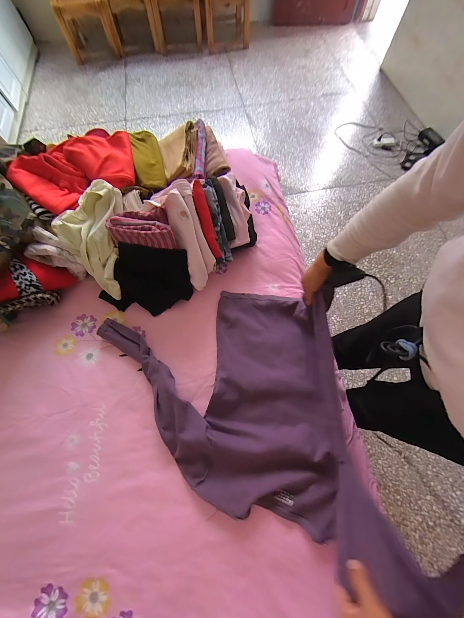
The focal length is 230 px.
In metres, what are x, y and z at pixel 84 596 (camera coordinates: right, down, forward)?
(-0.302, 0.589, 0.478)

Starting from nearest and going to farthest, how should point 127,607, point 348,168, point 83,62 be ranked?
point 127,607
point 348,168
point 83,62

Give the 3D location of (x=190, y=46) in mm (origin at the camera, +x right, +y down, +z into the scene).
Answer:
(-316, -2004, 1785)

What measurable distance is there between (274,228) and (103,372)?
68.8cm

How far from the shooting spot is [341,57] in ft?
6.343

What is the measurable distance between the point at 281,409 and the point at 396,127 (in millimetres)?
2228

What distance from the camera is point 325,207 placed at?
4.954ft

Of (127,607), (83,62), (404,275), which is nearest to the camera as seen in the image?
(127,607)

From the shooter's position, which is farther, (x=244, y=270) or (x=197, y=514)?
(x=244, y=270)

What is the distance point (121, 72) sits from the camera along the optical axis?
171.6 cm

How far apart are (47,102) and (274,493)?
2.523 m

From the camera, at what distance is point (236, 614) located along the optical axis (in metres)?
0.479

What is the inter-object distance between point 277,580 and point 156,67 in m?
2.785

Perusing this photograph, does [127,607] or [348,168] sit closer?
[127,607]

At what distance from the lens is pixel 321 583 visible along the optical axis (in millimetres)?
477

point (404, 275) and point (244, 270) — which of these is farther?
point (404, 275)

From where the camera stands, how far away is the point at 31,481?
53.9 centimetres

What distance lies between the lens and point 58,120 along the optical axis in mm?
1617

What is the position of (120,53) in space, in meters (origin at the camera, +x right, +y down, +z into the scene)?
(-0.869, -1.982, 1.816)

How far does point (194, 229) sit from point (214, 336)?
302mm

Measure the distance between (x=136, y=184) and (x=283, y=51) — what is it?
220.9 centimetres

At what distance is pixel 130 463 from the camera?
559 millimetres

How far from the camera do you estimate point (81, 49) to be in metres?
1.784
